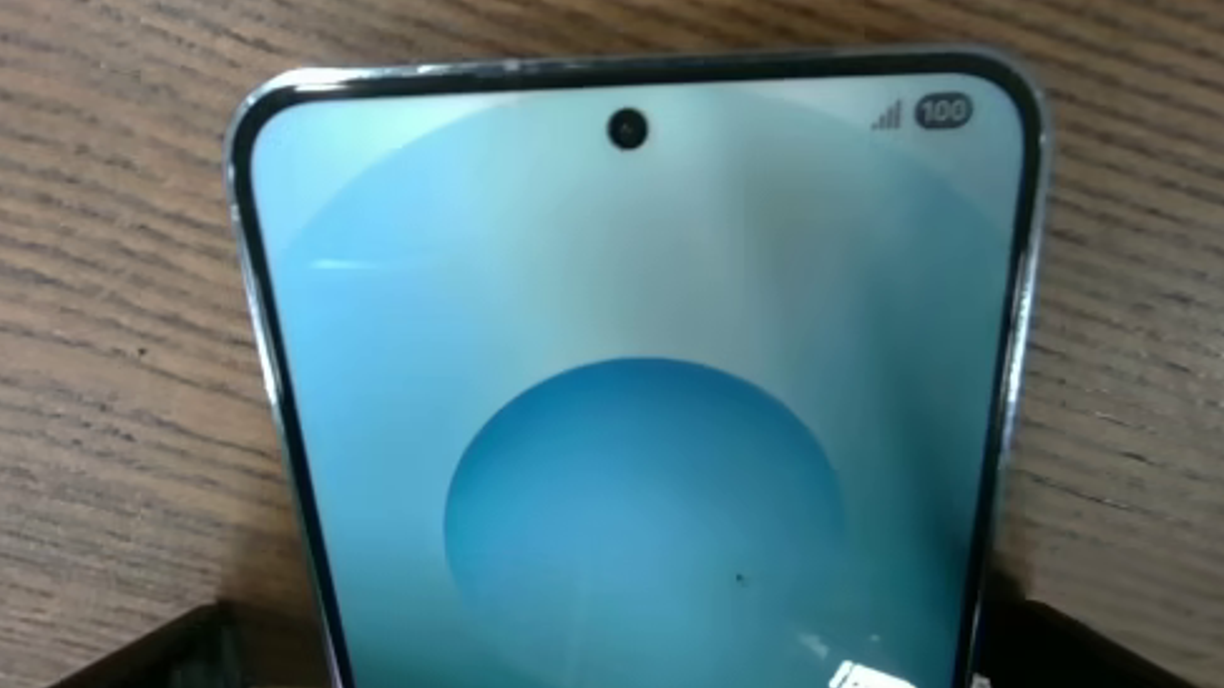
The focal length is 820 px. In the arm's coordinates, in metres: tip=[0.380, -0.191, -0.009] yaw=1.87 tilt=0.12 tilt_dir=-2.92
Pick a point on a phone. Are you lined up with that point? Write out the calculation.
Phone: at (637, 279)
Spot straight below the gripper: (615, 649)
Gap right in the picture ≈ 0.002 m
Gap up in the picture ≈ 0.045 m
Picture right, in the arm's axes = (cos(yaw), sin(yaw)) = (cos(1.87), sin(1.87)) = (-0.295, 0.956)
Picture up, in the arm's axes = (-sin(yaw), cos(yaw)) = (-0.956, -0.295)
Move = gap right · picture right + gap up · picture up = 0.002 · (-0.295, 0.956) + 0.045 · (-0.956, -0.295) = (-0.044, -0.011) m
Target = tip + move = (0.380, -0.191) + (-0.044, -0.011) = (0.336, -0.202) m
Distance to move = √((-0.044)² + (-0.011)²) = 0.045 m
Lined up (within 0.02 m)? 0.045 ≥ 0.02, so no
